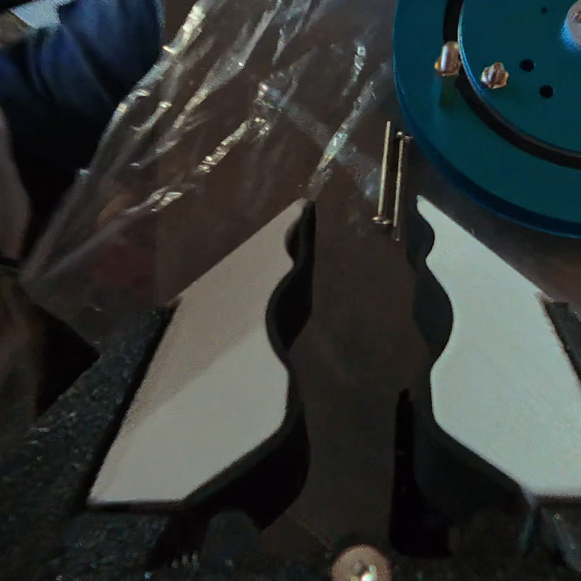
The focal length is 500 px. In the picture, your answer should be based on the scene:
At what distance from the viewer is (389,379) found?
150 millimetres

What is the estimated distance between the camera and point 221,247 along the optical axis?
17.1 cm

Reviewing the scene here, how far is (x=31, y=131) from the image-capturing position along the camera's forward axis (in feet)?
1.240

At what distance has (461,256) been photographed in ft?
0.333

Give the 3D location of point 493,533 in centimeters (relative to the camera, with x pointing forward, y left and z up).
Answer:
(5.7, -2.4, -2.8)

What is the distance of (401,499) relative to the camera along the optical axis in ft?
0.471

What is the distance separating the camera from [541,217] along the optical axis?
0.413ft

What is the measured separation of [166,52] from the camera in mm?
191

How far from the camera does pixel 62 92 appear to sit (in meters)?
0.372

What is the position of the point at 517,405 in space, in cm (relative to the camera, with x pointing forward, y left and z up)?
(7.1, -3.4, -1.7)

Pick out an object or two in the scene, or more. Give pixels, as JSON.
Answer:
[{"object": "crumpled clear plastic bag", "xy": [221, 108]}]
